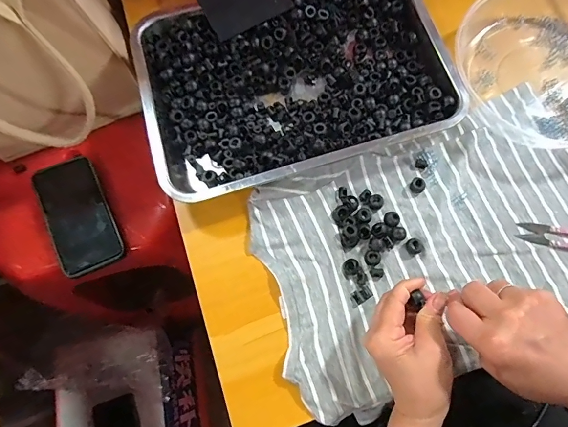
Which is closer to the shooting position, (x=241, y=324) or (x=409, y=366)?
(x=409, y=366)

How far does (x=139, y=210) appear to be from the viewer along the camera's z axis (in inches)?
21.86

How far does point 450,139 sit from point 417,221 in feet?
0.359

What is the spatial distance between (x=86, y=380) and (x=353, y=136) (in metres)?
0.776

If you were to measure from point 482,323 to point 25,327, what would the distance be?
2.842 ft

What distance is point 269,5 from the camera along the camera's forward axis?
51.4cm

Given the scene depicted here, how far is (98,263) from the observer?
0.512 m

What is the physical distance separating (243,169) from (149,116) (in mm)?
121

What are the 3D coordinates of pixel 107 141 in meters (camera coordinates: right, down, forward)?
(-0.250, -0.101, 0.593)

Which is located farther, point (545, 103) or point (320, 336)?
point (545, 103)

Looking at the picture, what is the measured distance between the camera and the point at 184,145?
457mm

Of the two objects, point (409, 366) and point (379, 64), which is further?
point (379, 64)

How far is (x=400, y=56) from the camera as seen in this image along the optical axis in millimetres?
457

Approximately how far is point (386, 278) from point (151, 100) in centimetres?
32.9

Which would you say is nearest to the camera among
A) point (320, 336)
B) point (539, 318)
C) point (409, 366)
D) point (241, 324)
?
point (539, 318)

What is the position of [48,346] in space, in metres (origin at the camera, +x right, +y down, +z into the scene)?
(-0.477, 0.278, 0.818)

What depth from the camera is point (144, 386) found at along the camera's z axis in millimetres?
726

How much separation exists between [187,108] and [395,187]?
261 millimetres

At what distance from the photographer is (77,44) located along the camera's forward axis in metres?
0.479

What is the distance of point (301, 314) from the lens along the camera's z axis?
38.4 cm

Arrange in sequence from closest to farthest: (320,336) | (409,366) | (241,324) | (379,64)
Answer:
(409,366)
(320,336)
(241,324)
(379,64)

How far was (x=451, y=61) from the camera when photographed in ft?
1.369

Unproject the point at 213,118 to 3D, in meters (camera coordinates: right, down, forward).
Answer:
(-0.078, -0.109, 0.463)
